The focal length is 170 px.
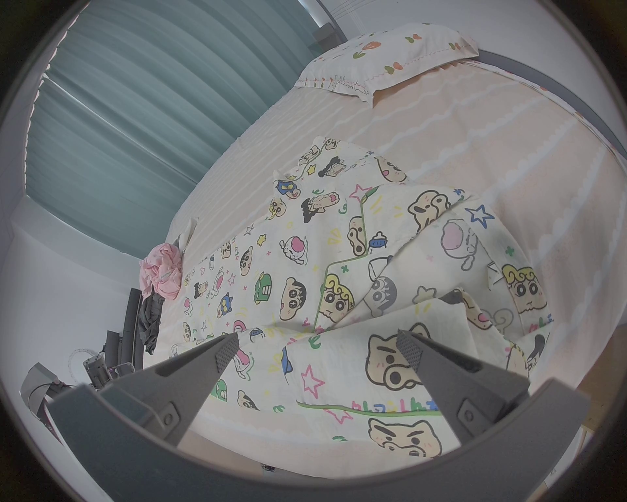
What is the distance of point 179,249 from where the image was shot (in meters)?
0.598

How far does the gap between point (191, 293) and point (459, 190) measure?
546 mm

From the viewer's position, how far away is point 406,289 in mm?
139

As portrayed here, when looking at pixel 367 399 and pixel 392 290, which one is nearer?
pixel 367 399

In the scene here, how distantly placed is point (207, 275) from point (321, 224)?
0.324 meters

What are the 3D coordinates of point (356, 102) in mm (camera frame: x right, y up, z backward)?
(101, 354, -315)

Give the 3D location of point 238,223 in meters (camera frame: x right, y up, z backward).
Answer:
(-0.177, 0.067, -0.377)

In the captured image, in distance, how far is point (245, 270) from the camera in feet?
0.952

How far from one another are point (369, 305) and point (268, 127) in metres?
0.772

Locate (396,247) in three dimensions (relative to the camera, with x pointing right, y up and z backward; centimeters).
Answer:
(7.8, 0.4, -14.8)

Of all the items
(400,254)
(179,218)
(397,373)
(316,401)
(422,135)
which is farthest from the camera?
(179,218)

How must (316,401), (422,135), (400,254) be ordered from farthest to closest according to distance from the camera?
(422,135) > (400,254) > (316,401)

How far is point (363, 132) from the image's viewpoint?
0.842 ft

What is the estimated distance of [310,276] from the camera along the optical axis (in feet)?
0.660

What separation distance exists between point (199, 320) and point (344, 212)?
1.263 ft

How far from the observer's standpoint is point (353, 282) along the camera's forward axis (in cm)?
16.9

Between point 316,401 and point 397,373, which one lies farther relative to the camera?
point 316,401

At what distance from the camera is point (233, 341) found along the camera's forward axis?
85 mm

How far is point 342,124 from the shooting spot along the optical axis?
0.303m

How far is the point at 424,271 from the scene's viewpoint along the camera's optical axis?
0.437 feet

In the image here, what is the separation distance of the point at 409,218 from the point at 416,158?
0.346 feet

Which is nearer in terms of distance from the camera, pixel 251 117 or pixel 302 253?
pixel 302 253

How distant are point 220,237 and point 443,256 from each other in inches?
18.10
